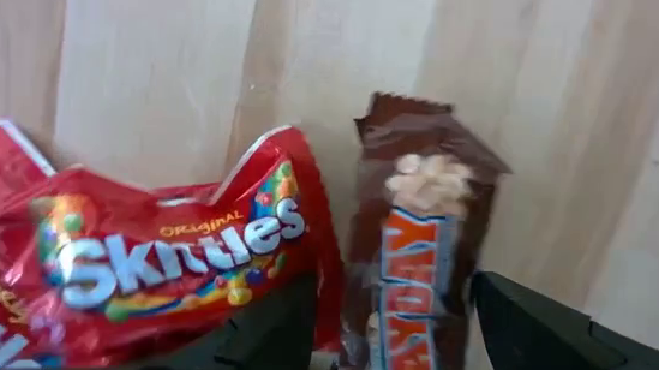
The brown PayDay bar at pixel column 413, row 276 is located 0.6 in from the end effector's fingertips.
